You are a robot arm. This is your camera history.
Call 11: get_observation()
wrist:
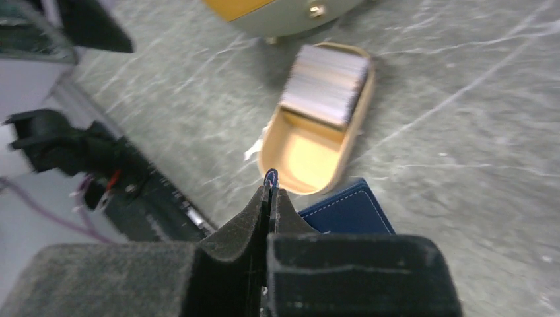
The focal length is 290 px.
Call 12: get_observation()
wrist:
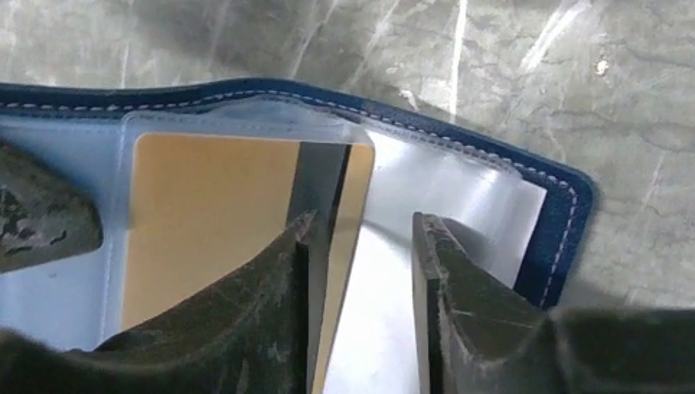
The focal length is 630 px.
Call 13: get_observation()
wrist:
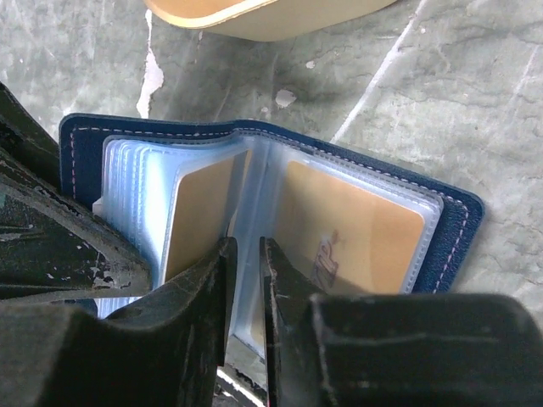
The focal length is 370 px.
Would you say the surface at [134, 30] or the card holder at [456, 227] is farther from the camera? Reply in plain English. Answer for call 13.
Between the card holder at [456, 227] and the surface at [134, 30], the one that lies farther from the camera is the surface at [134, 30].
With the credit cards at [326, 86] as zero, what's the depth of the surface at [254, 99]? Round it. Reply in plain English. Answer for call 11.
Taking the credit cards at [326, 86] as the reference, the surface at [254, 99] is farther away by 11 cm.
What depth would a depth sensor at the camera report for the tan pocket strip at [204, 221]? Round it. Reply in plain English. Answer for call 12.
The picture puts the tan pocket strip at [204, 221] at a depth of 14 cm.
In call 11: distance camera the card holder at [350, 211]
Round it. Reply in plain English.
The scene depth at the card holder at [350, 211] is 17 cm.
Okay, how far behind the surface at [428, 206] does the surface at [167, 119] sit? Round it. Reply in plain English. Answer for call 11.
How much farther the surface at [167, 119] is than the surface at [428, 206] from the camera: 18 cm.
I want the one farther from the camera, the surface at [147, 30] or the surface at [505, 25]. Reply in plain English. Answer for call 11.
Comparing how far the surface at [147, 30] and the surface at [505, 25] are from the camera, the farther is the surface at [147, 30].
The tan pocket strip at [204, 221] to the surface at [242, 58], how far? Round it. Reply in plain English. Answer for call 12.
distance from the tan pocket strip at [204, 221] to the surface at [242, 58] is roughly 6 cm
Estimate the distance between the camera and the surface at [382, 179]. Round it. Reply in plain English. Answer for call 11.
The surface at [382, 179] is at a depth of 34 cm.
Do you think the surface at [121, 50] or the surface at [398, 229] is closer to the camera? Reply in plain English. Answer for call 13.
Between the surface at [121, 50] and the surface at [398, 229], the one closer to the camera is the surface at [398, 229].
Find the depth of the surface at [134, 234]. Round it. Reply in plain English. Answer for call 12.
The camera sees the surface at [134, 234] at a depth of 14 cm.
